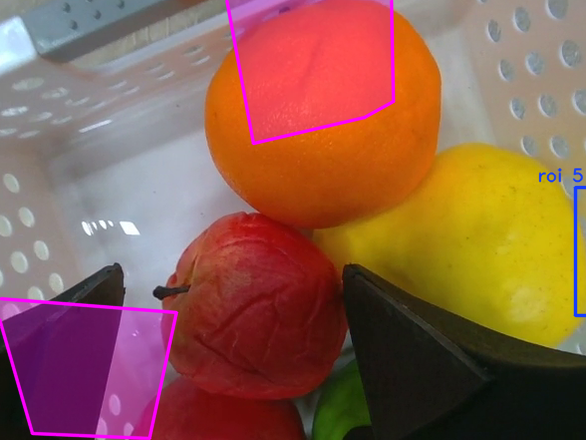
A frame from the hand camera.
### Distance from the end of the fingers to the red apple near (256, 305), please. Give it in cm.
The red apple near (256, 305) lies roughly 1.7 centimeters from the fingertips.

